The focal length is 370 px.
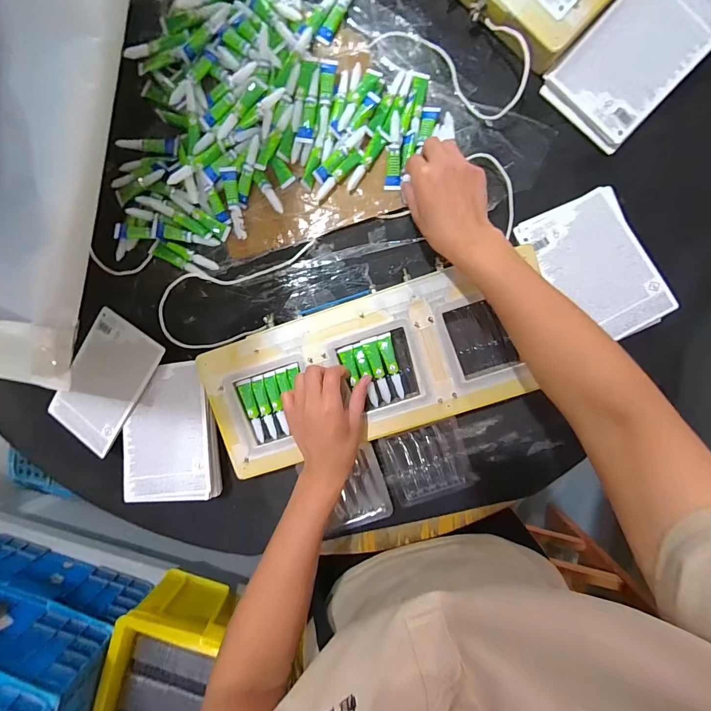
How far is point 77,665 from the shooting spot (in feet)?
1.738

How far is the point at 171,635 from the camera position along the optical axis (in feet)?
1.914

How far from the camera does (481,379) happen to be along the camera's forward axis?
45.2 cm

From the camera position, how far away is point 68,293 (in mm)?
362

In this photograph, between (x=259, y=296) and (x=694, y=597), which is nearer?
(x=694, y=597)

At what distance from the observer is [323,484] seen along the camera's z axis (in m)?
0.394

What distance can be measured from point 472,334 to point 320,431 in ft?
0.714

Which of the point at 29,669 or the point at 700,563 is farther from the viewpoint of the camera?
the point at 29,669

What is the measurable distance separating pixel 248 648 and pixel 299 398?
23.4 cm

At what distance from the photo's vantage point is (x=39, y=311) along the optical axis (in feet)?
1.133

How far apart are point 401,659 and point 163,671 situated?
0.625 metres

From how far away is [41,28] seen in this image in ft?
1.015

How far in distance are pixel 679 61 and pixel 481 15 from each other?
0.227 meters

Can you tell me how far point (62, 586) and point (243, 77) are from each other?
0.869 metres

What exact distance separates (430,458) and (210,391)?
29.7 centimetres

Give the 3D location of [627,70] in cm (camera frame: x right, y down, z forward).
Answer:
(31.0, -32.3, 44.4)

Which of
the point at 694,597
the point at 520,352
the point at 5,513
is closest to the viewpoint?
the point at 694,597

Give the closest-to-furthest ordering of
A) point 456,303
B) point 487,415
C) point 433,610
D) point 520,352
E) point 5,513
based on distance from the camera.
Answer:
1. point 433,610
2. point 520,352
3. point 456,303
4. point 487,415
5. point 5,513

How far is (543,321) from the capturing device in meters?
0.351

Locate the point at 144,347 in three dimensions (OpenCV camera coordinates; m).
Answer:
(-0.278, -0.010, 0.483)

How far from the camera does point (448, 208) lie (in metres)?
0.369

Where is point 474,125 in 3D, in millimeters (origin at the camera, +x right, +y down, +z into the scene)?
(144, -278, 466)

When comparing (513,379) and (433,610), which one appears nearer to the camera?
(433,610)
